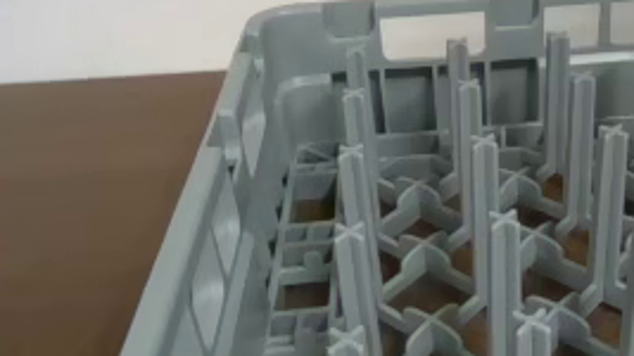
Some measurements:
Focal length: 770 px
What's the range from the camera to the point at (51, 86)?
around 65.3 cm
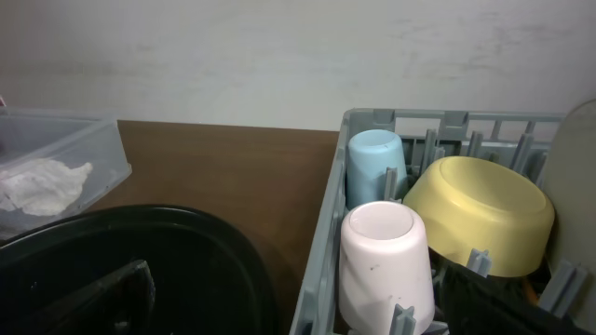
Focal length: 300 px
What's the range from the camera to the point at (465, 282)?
around 8.2 cm
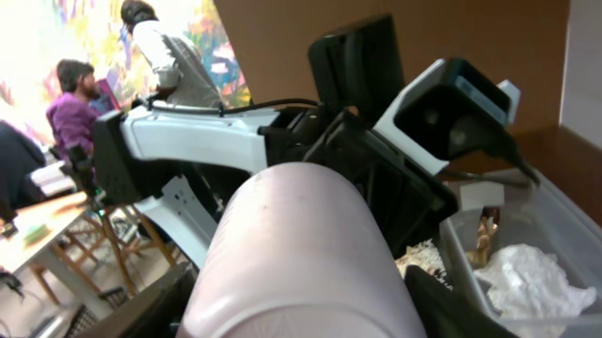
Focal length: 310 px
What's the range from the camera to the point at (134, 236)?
around 212.9 cm
